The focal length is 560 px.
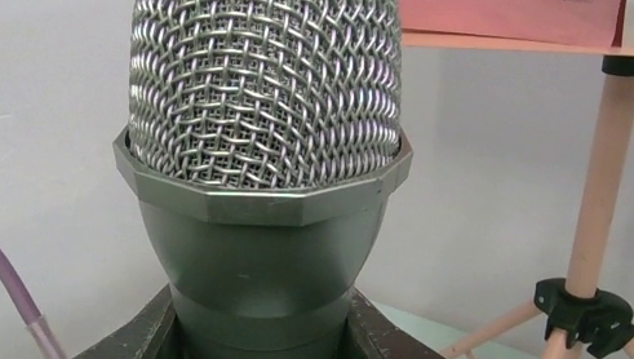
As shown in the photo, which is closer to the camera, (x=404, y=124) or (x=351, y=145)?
(x=351, y=145)

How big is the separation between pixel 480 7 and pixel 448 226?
45.4 centimetres

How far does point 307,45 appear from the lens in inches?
3.06

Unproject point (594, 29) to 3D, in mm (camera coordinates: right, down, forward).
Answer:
(131, -71, 283)

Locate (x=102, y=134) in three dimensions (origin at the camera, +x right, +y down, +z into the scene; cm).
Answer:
(-30.7, -6.4, 77.6)

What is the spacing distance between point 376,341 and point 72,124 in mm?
729

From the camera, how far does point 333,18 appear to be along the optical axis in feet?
0.261

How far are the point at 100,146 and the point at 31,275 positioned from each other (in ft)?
0.668

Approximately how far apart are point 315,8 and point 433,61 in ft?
2.098

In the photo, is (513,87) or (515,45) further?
(513,87)

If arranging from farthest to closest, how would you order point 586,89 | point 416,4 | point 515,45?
point 586,89 → point 416,4 → point 515,45

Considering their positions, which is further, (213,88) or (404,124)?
(404,124)

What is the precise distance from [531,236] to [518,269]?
48 millimetres

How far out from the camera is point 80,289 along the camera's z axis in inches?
31.07

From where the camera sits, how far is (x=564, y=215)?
0.660m

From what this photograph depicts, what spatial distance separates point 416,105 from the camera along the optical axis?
2.365 feet

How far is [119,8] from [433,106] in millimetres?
442

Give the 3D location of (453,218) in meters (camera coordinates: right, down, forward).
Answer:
(0.175, 0.052, 0.739)

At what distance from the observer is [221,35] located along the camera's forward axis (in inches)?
3.01

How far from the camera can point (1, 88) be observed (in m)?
0.644

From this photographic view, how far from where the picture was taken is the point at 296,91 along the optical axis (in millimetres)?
78

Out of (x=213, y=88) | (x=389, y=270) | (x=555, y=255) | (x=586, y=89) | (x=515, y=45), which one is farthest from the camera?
(x=389, y=270)

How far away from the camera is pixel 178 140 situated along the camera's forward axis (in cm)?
7.9
